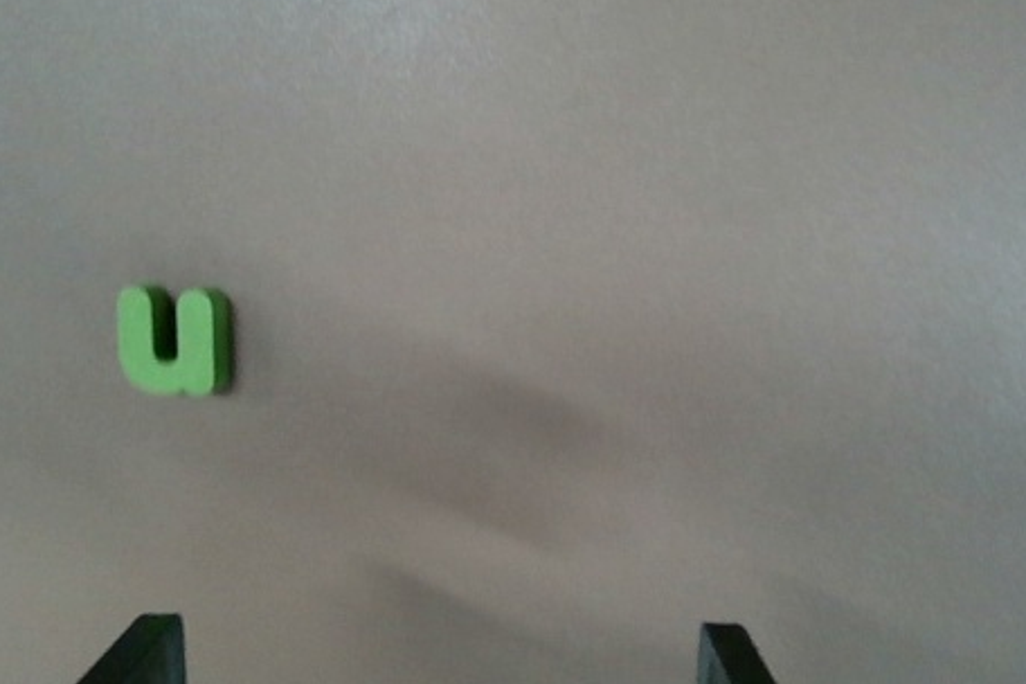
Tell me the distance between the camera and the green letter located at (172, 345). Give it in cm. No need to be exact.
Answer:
20
